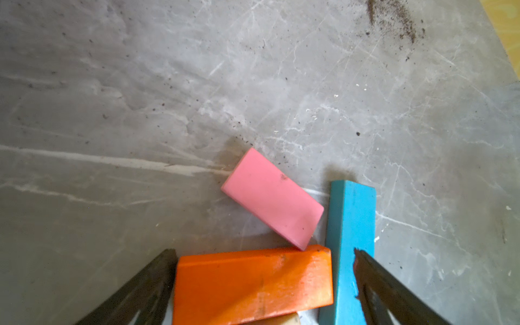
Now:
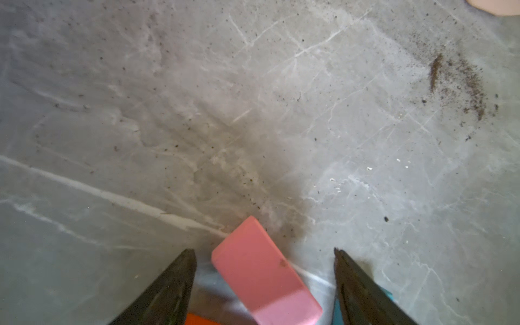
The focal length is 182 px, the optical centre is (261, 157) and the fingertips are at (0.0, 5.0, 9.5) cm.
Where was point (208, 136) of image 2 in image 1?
[190, 91]
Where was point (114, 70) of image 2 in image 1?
[81, 43]
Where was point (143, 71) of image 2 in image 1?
[111, 41]
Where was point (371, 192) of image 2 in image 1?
[342, 114]
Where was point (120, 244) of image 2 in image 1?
[134, 200]
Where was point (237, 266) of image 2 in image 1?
[246, 185]
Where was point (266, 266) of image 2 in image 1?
[270, 181]
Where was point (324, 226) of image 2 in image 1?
[310, 149]
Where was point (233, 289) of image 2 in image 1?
[248, 205]
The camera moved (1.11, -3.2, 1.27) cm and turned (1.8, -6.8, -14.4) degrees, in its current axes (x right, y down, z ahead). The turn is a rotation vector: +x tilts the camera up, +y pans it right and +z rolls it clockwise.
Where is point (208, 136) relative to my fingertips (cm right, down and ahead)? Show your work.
Match in image 1: (190, 91)
Lens distortion: small
With the camera's turn undone = (190, 91) rotated by (-1.8, 6.8, 14.4) degrees = (231, 87)
Disparity in y = 87 - 136 = -49 px
Pixels from centre = 87 - 157 = -70 px
Depth = (focal length * move down - pixels from centre * move ahead) / disparity = (182 * (-3.2) - (-70) * 1.27) / (-49) = (-582.4 - (-88.9)) / (-49) = -493.5 / (-49) = 10.1 cm
Right of the camera = (x - centre x) * depth / focal length = (208 - 261) * 10.1 / 182 = -2.9 cm
Down from the camera = (y - centre y) * depth / focal length = (136 - 157) * 10.1 / 182 = -1.2 cm
Offset = (right, down, depth) - fingertips = (-2.9, -1.2, 10.1) - (0.0, 5.0, 9.5) = (-2.9, -6.2, 0.6) cm
Between the fingers? no
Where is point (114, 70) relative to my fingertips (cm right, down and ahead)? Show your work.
Match in image 1: (81, 43)
Lens distortion: small
With the camera's turn undone = (81, 43) rotated by (-1.8, 6.8, 14.4) degrees = (151, 27)
Disparity in y = 27 - 70 = -43 px
Pixels from centre = 27 - 157 = -130 px
Depth = (focal length * move down - pixels from centre * move ahead) / disparity = (182 * (-3.2) - (-130) * 1.27) / (-43) = (-582.4 - (-165.1)) / (-43) = -417.3 / (-43) = 9.7 cm
Right of the camera: about -7.9 cm
Down from the camera: about -4.4 cm
Offset = (right, down, depth) - fingertips = (-7.9, -4.4, 9.7) - (0.0, 5.0, 9.5) = (-7.9, -9.4, 0.2) cm
Between the fingers? no
